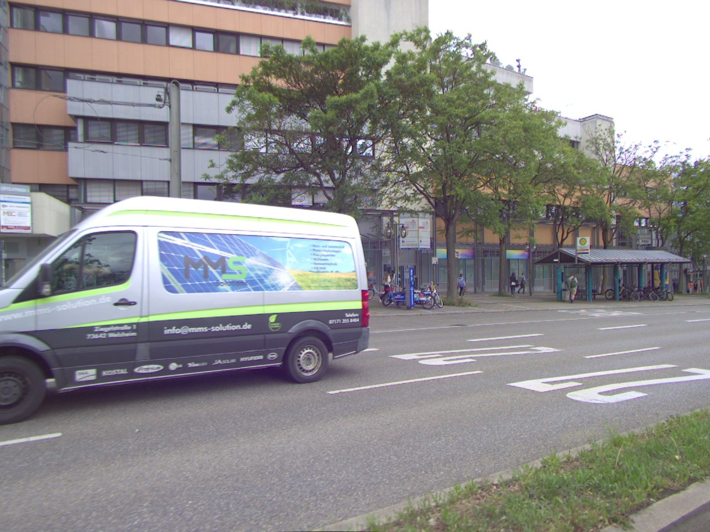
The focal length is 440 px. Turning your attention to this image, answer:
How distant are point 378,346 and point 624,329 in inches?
390

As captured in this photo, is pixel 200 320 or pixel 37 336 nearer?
pixel 37 336

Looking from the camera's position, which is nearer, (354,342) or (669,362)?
(354,342)

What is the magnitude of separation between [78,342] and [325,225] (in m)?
3.71

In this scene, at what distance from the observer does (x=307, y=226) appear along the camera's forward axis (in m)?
6.75

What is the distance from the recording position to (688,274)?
49909 mm

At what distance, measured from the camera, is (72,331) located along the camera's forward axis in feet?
15.7

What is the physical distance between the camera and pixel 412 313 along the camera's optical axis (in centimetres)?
1769

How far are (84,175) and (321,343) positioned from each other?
2730 cm

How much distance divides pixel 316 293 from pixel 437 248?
27.0 m

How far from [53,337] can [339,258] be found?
3.95 meters

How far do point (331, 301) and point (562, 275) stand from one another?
29737mm

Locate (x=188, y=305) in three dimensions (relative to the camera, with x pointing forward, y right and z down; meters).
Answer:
(5.54, -2.16, 0.49)

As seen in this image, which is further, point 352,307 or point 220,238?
point 352,307

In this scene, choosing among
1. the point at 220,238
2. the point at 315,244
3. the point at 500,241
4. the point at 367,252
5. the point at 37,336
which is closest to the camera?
the point at 37,336

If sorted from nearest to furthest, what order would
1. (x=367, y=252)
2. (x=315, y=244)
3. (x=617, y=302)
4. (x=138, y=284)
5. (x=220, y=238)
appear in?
(x=138, y=284), (x=220, y=238), (x=315, y=244), (x=367, y=252), (x=617, y=302)

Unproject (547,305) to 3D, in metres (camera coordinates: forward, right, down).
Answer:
(23.38, 10.02, 1.97)

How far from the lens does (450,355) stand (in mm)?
8578

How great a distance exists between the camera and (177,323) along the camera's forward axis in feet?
17.9

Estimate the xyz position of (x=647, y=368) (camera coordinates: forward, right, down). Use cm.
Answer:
(758, 488, 164)

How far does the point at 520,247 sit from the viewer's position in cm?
3797

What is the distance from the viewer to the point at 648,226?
46.4 meters

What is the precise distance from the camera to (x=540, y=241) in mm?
42785
